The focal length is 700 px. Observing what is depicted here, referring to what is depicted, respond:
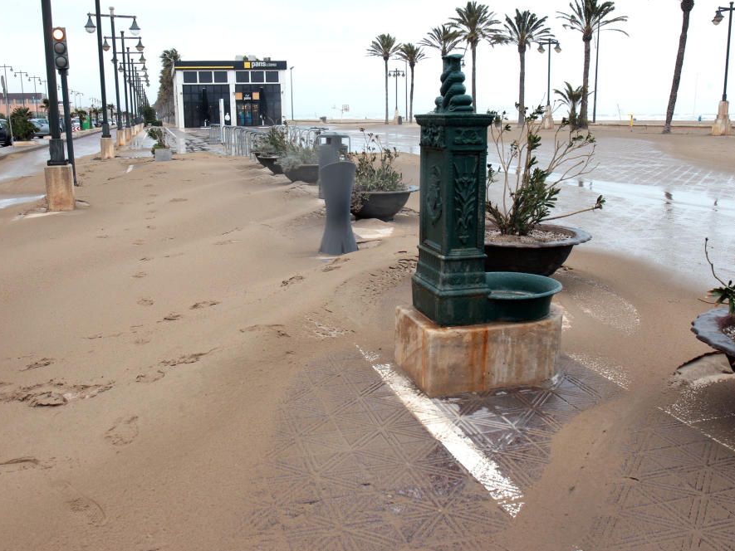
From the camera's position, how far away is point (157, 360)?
5.15 meters

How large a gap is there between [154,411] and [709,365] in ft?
12.0

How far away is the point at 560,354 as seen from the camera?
4.89 m

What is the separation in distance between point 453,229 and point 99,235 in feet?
27.8

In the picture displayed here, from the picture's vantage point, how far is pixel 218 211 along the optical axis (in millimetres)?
12406

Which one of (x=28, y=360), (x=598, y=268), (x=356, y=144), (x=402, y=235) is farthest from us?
(x=356, y=144)

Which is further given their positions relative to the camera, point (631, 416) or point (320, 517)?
point (631, 416)

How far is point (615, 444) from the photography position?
147 inches

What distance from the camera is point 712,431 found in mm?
3832

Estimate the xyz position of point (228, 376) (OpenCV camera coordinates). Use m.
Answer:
(-0.94, 0.68, 4.70)

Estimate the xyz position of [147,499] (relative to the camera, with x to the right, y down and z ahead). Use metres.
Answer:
(-1.06, 1.08, 3.36)

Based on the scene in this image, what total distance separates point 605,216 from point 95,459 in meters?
9.12

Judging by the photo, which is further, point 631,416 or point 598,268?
point 598,268

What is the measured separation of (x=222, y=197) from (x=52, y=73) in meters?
4.90

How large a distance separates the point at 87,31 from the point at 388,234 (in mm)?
28556

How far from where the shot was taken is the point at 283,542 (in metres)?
3.02

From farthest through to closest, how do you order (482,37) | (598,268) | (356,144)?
(482,37), (356,144), (598,268)

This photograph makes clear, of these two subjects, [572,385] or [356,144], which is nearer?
[572,385]

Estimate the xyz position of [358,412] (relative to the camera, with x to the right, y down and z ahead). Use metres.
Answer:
(-0.05, 0.81, 4.12)

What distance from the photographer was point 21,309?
6988mm

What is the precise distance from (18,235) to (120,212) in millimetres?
2545

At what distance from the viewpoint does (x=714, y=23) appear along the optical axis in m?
36.1

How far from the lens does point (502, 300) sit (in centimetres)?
430
